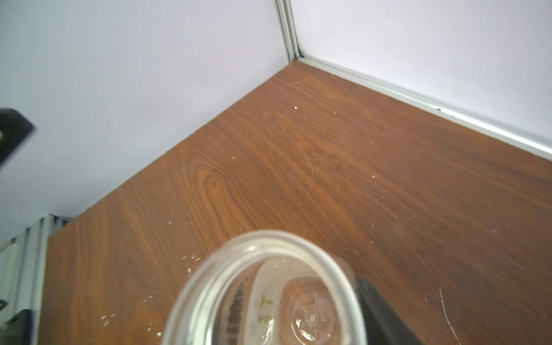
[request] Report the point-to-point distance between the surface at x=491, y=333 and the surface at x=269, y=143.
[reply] 0.384 metres
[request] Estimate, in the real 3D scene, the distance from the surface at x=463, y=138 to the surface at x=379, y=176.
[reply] 0.150 metres
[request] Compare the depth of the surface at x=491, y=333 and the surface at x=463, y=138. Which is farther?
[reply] the surface at x=463, y=138
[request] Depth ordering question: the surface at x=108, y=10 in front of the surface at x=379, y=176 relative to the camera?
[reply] no
